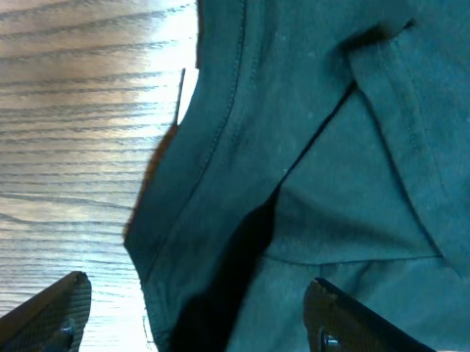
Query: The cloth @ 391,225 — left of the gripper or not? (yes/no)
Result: No
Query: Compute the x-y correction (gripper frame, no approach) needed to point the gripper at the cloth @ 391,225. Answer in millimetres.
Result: Right by 110 millimetres, down by 32 millimetres
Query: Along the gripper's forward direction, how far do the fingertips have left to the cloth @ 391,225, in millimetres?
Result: 79 millimetres
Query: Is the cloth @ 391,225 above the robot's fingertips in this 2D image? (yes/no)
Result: Yes
